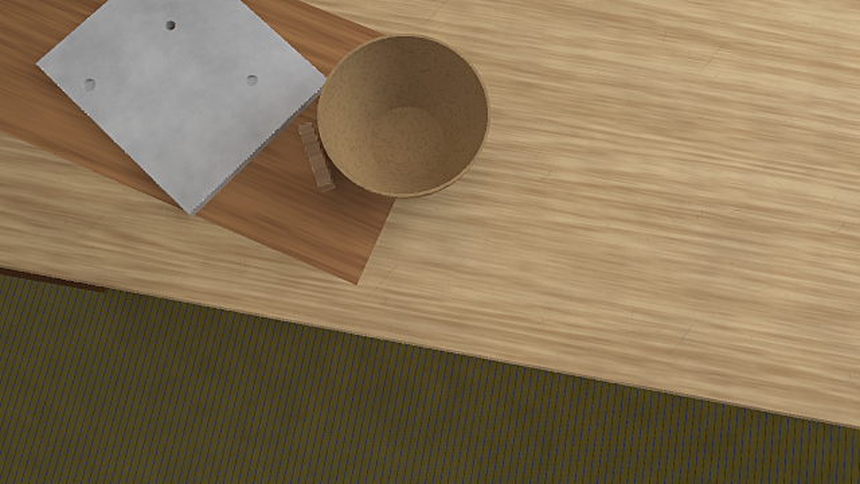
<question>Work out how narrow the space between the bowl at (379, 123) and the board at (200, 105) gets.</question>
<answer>1.6 in</answer>
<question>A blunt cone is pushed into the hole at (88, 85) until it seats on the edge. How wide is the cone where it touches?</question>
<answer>0.5 in</answer>
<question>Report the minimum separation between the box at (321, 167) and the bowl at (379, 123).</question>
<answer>0.8 in</answer>
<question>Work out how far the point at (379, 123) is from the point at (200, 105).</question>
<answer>5.9 in</answer>
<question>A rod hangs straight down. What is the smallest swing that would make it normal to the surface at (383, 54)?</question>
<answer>72°</answer>
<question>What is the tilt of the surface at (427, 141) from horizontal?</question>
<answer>0°</answer>
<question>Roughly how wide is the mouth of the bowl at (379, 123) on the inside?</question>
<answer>4.8 in</answer>
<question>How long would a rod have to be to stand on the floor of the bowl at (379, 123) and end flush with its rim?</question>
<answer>2.3 in</answer>
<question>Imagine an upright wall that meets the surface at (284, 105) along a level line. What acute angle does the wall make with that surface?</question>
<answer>90°</answer>
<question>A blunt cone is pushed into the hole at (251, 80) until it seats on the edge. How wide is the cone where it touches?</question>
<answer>0.4 in</answer>
